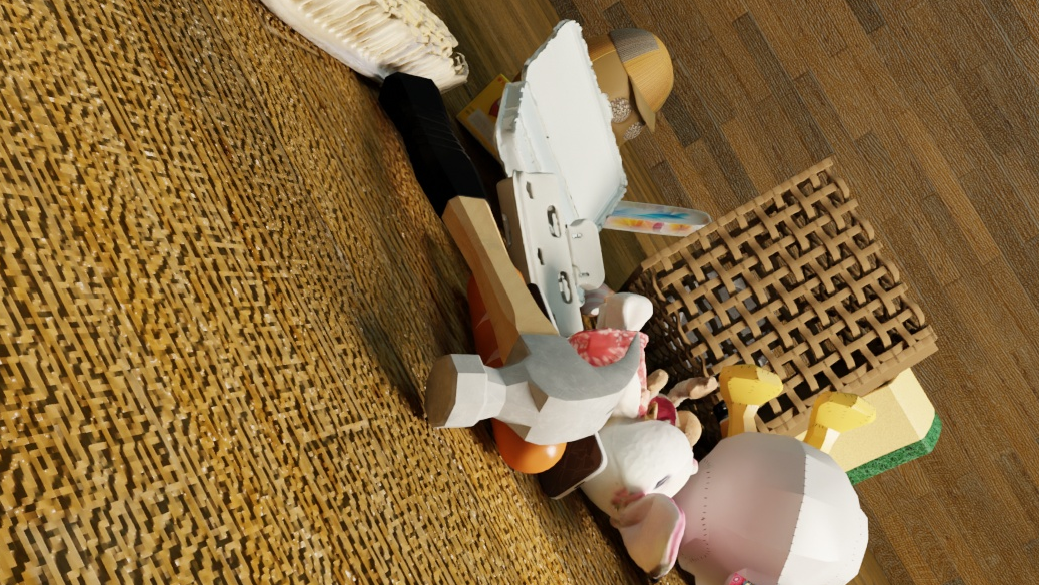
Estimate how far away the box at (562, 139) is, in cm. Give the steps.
Opposite edges: (524, 67), (601, 283)
Actual size: about 20.7 cm
Size in pixels = sqrt((601 - 524)^2 + (283 - 67)^2) = 229 px
Focal length: about 920 px
Depth = focal length * actual size / size in pixels = 920 * 20.7 / 229 = 83.2 cm
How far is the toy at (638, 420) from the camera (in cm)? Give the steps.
Opposite edges: (633, 294), (653, 578)
Actual size: about 19.1 cm
Size in pixels = sqrt((653 - 633)^2 + (578 - 294)^2) = 285 px
Depth = focal length * actual size / size in pixels = 920 * 19.1 / 285 = 61.7 cm
